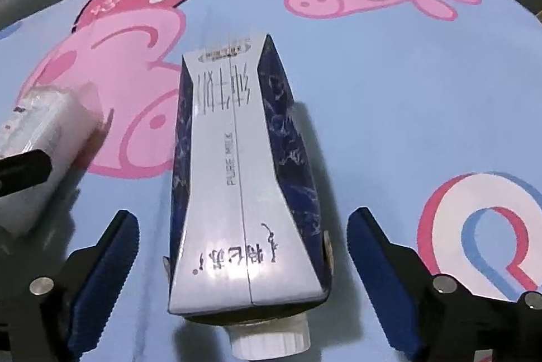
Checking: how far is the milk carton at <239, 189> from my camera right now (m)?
0.105 m
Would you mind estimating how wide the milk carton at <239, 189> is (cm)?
4.8 cm
